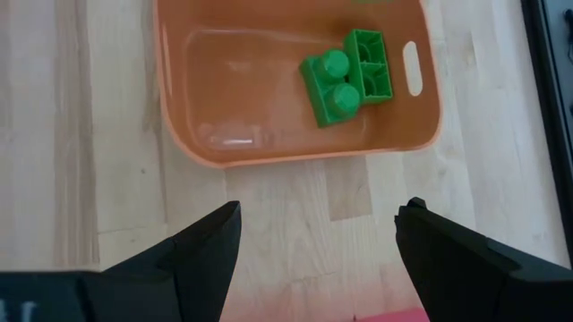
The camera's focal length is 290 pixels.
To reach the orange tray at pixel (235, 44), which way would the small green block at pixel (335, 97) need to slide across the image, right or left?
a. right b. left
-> b
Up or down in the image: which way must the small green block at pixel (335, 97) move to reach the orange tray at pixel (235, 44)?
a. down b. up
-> b
